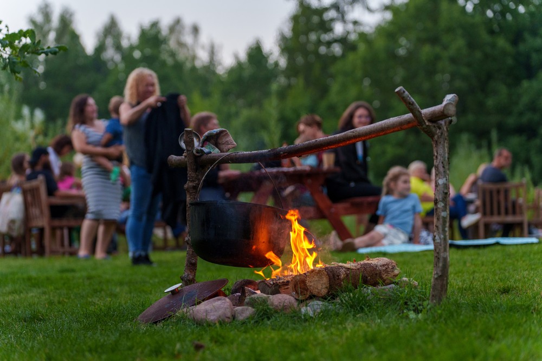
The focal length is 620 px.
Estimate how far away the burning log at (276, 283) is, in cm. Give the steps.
Edge pixels: (257, 285), (289, 284)
Real size ≈ 21.0 cm
Apparent size = √((289 − 257)² + (285 − 284)²) = 32 px
Distance = focal length × real size ÷ apparent size = 620 × 21.0 ÷ 32 = 406.9 cm
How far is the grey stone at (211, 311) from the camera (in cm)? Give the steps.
Edge pixels: (188, 313), (233, 308)
Real size ≈ 25.6 cm
Apparent size = √((233 − 188)² + (313 − 308)²) = 45 px
Distance = focal length × real size ÷ apparent size = 620 × 25.6 ÷ 45 = 352.7 cm
